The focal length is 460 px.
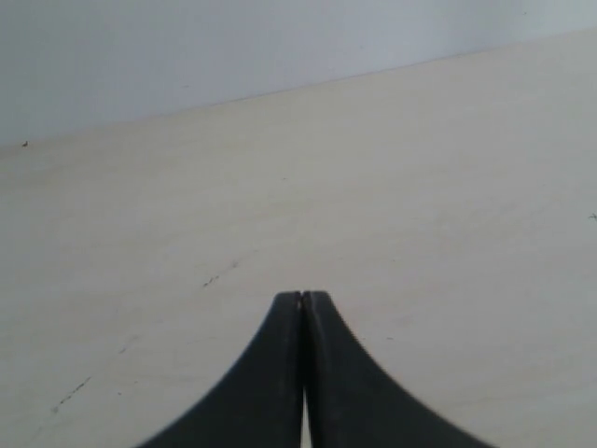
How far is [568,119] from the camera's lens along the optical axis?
0.510 m

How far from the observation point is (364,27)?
0.649 meters

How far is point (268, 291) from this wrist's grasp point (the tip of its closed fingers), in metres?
0.246

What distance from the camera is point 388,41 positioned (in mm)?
669

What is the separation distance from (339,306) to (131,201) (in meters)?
0.271

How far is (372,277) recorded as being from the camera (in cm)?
35.9

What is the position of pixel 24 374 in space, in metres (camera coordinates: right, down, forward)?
(-0.193, 0.122, 0.329)

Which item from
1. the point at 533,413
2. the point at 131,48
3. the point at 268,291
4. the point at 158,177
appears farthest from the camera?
the point at 131,48

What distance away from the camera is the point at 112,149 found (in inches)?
23.61

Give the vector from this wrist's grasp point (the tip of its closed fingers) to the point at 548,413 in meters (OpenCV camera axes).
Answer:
(0.140, 0.086, 0.140)

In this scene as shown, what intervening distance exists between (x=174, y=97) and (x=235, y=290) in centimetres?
39.2

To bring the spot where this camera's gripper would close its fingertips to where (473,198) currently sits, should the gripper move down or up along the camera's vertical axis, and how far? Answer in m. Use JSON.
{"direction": "up", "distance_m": 0.036}

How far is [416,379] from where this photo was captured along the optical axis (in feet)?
0.941

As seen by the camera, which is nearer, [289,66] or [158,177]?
[158,177]

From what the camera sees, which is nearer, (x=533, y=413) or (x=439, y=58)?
(x=533, y=413)

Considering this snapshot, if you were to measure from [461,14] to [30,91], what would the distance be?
2.007 feet

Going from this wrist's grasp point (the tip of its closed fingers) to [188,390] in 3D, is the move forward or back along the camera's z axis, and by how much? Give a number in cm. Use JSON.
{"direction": "forward", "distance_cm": 18.2}

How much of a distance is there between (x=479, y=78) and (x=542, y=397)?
0.464 metres

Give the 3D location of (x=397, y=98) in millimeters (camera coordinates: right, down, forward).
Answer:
(134, -139, 609)

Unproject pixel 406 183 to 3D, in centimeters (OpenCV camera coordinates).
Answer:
(10.8, -2.0, 45.2)

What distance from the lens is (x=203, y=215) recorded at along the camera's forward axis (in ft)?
1.494

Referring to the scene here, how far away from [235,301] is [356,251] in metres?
0.108

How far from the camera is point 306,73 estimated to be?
2.213 ft

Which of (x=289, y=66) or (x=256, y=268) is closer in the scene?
(x=256, y=268)

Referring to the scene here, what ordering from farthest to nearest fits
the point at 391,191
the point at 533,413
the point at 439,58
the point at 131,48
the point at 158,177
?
the point at 439,58 > the point at 131,48 > the point at 158,177 > the point at 391,191 > the point at 533,413

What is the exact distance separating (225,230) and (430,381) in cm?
22.6

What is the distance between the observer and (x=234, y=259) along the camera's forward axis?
39.8 cm
